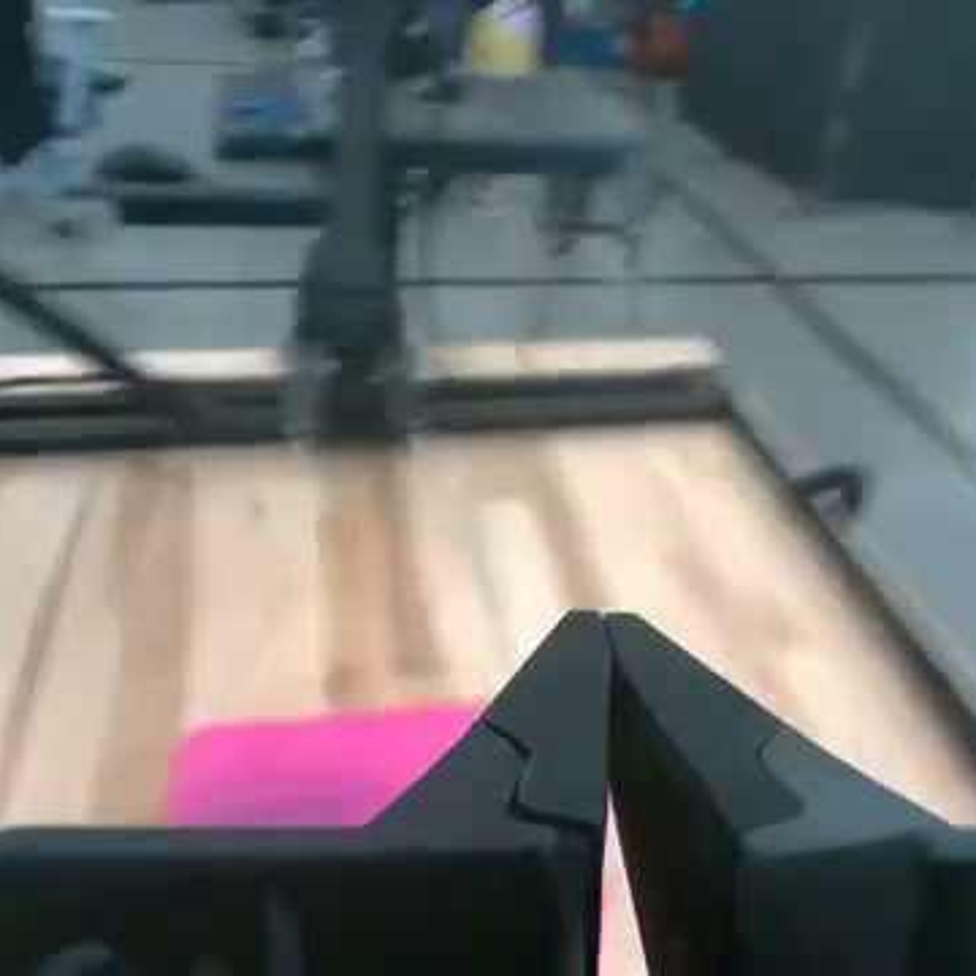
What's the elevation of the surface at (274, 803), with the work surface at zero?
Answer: 5.7cm
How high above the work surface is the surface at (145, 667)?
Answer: 0.0cm
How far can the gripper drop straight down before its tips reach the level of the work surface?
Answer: 36.7cm
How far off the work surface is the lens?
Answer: 44.4cm
